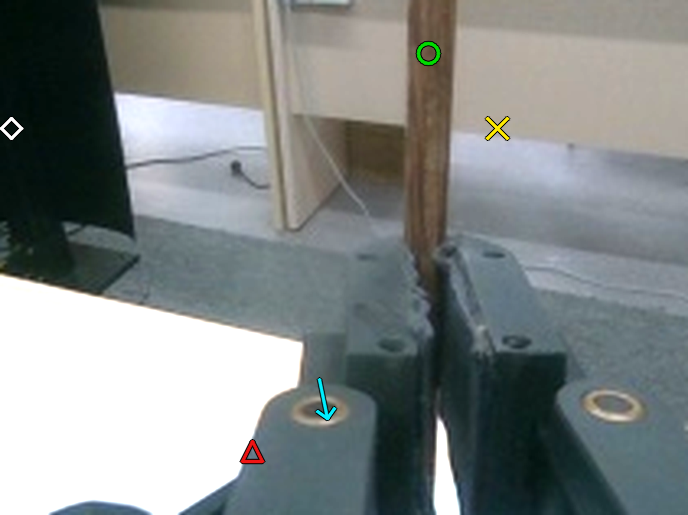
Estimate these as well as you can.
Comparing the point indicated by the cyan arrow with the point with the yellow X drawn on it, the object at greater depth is the point with the yellow X drawn on it.
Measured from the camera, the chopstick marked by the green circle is 9 cm away.
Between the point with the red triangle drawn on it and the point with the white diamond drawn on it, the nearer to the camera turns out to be the point with the red triangle drawn on it.
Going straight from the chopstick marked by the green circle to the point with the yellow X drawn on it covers 151 cm.
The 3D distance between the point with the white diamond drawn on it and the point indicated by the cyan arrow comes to 154 cm.
